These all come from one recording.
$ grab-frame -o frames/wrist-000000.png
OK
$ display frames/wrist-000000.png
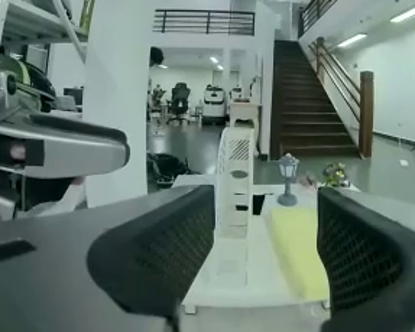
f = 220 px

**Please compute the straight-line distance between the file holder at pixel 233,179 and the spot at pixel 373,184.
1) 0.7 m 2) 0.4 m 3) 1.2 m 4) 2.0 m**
4

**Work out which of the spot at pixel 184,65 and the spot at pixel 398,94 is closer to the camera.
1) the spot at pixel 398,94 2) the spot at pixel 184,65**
1

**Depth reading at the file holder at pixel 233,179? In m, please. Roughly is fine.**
0.7 m

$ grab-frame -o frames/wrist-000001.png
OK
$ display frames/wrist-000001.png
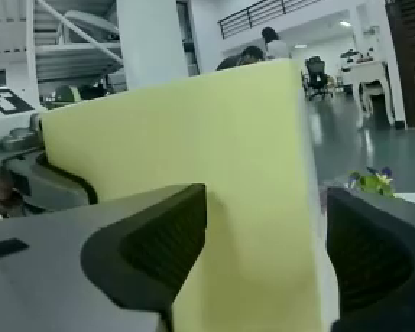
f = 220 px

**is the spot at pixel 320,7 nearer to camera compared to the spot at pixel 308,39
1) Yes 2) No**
1

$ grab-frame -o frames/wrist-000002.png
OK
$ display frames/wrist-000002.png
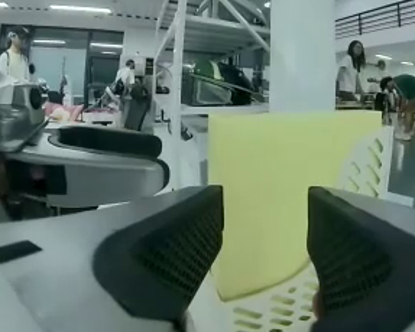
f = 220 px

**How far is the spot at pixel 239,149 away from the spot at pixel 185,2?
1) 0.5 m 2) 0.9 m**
2

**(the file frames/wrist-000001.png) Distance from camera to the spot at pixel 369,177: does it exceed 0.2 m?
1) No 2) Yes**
2

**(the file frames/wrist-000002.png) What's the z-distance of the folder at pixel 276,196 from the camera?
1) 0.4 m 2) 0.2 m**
2

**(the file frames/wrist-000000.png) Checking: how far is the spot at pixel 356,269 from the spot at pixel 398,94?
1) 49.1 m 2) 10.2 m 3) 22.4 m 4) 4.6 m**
4

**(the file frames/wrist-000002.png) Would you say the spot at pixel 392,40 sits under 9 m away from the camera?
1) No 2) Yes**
2

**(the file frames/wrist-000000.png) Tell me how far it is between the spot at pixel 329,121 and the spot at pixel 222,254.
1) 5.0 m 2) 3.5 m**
2

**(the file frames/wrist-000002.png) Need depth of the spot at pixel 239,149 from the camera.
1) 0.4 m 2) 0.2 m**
2

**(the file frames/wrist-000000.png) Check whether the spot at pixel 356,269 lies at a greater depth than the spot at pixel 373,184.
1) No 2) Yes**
1

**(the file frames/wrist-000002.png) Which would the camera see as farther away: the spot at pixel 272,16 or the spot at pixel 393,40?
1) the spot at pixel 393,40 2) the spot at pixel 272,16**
1

